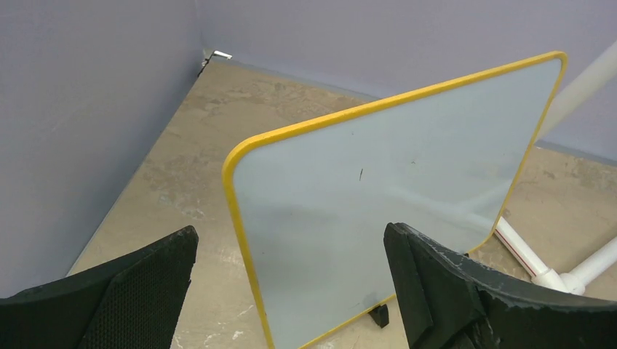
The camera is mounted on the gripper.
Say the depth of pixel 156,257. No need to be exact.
approx. 10 centimetres

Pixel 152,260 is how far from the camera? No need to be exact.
approx. 10 centimetres

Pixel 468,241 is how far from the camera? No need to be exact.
approx. 42 centimetres

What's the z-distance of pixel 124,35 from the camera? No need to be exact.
approx. 41 centimetres

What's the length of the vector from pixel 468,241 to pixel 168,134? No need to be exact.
approx. 48 centimetres

